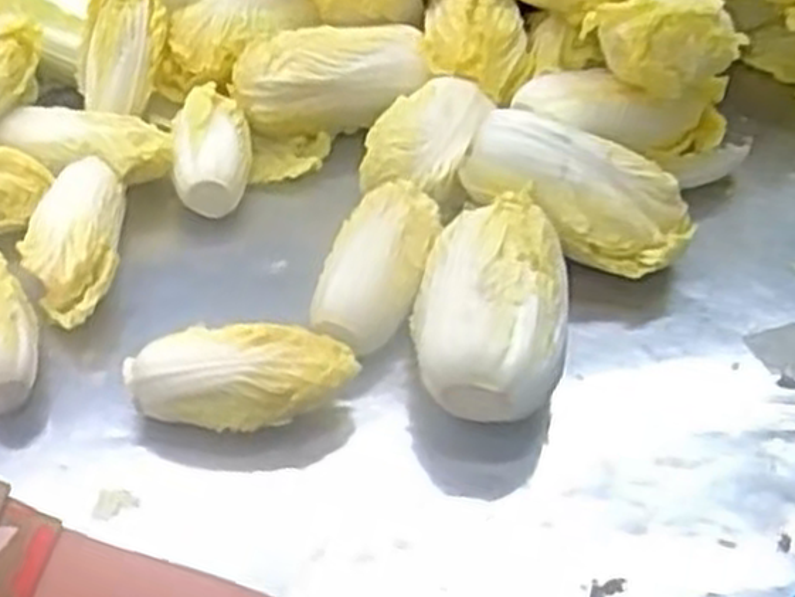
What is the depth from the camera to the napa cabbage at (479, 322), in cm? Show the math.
Edge pixels: (505, 194), (505, 423)
True span parallel to the image plane ~ 12.6 cm
Apparent span = 423 - 194 = 229 px
Focal length ~ 1050 px
Distance = focal length * true span / apparent span = 1050 * 12.6 / 229 = 57.8 cm
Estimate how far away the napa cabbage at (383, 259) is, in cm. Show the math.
Edge pixels: (411, 184), (350, 349)
True span parallel to the image plane ~ 10.3 cm
Apparent span = sqrt((411 - 350)**2 + (349 - 184)**2) = 176 px
Distance = focal length * true span / apparent span = 1050 * 10.3 / 176 = 61.4 cm
